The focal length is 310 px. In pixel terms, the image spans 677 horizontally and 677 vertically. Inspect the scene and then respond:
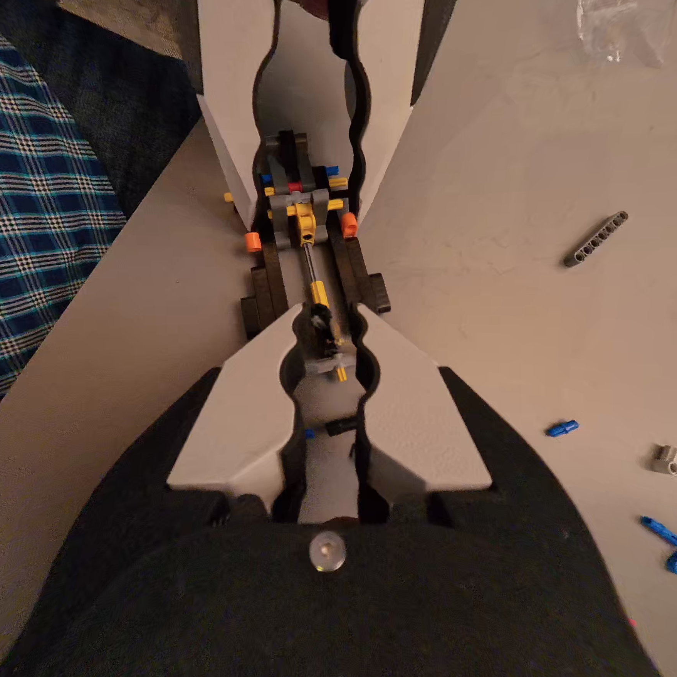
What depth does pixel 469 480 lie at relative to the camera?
6.5 centimetres

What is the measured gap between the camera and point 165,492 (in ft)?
0.20

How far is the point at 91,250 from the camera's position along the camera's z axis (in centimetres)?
19.3

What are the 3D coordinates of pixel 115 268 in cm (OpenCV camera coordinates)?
(-12.1, -3.8, 16.5)

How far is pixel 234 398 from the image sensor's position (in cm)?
8.2

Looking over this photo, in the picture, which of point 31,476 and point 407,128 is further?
point 407,128

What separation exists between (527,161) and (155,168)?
0.818 feet

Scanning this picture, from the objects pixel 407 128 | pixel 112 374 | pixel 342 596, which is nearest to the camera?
pixel 342 596

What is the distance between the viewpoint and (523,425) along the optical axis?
0.18 metres

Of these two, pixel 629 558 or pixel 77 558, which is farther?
pixel 629 558

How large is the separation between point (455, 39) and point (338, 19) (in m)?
0.16

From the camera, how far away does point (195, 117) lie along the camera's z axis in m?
0.21

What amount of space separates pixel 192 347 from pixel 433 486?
0.464 ft

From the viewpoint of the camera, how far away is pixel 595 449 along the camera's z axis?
18.3 cm

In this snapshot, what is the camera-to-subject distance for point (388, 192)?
0.20 meters

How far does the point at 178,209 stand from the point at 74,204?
0.07 m

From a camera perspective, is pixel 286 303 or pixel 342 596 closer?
pixel 342 596

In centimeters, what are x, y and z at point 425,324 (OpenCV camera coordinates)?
(5.1, -0.9, 18.4)

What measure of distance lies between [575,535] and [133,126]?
0.27 metres

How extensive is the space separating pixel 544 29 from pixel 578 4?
0.140ft

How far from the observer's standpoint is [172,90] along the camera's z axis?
0.20 meters

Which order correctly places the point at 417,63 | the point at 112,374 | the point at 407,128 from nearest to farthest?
the point at 417,63 < the point at 112,374 < the point at 407,128

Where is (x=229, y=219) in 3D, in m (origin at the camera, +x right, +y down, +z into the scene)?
(-0.064, -0.070, 0.180)
